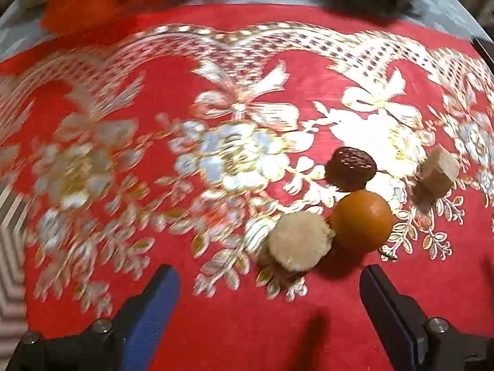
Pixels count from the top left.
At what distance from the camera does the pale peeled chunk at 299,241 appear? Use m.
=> 0.133 m
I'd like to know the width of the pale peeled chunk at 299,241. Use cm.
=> 3.2 cm
